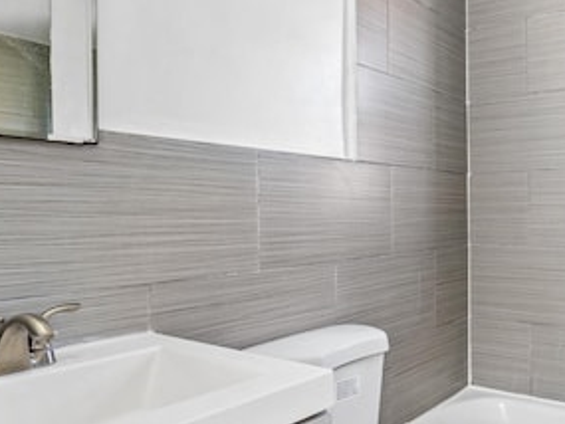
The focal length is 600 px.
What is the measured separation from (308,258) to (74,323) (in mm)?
723

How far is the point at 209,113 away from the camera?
5.24 feet

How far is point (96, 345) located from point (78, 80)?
563mm

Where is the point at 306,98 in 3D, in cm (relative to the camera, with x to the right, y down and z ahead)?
(8, -35, 187)

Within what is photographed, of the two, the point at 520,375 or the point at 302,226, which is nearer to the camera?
the point at 302,226

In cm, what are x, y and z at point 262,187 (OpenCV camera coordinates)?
(-5, -7, 172)

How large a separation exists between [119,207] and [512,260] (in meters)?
1.71

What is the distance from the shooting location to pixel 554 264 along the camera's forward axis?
2328mm

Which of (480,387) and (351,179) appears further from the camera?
(480,387)

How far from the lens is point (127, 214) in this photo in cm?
143

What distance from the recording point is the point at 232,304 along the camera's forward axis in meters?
1.64

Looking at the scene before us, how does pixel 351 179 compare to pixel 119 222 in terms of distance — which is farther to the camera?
pixel 351 179

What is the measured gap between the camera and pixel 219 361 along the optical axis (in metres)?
1.21

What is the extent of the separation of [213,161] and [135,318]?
0.43 metres

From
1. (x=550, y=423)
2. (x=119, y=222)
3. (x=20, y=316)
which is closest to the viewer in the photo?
(x=20, y=316)

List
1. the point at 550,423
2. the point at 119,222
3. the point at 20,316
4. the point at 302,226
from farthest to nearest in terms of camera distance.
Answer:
the point at 550,423 > the point at 302,226 > the point at 119,222 > the point at 20,316

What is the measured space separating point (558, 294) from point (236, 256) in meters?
1.44

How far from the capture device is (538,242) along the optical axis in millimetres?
2369

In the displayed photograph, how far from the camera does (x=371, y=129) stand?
6.84 feet

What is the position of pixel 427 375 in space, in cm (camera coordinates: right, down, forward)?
(58, 66, 232)

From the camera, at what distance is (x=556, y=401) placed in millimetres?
2322

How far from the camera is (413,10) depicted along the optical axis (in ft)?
7.51

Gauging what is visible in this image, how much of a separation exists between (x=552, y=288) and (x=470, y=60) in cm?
107
